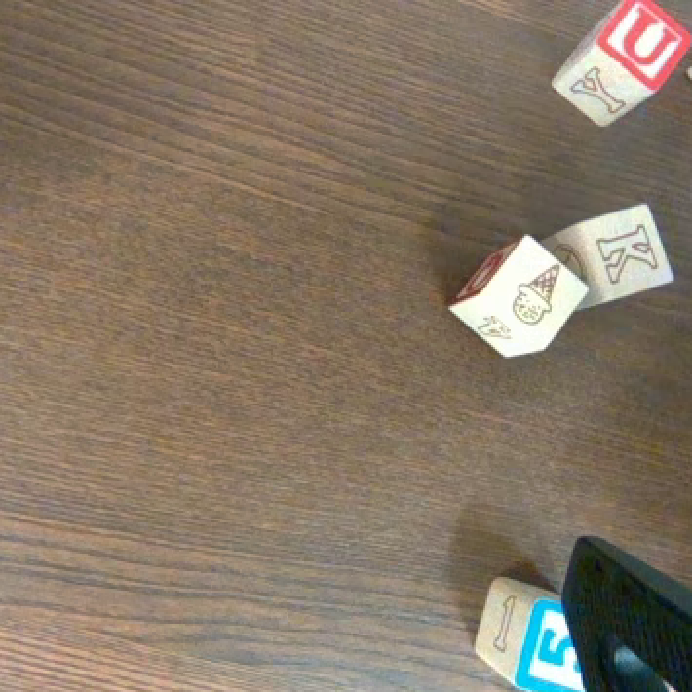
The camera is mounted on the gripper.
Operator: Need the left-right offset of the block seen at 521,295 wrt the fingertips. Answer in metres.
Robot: 0.087 m right.
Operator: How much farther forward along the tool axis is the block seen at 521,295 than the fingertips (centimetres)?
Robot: 13.6 cm.
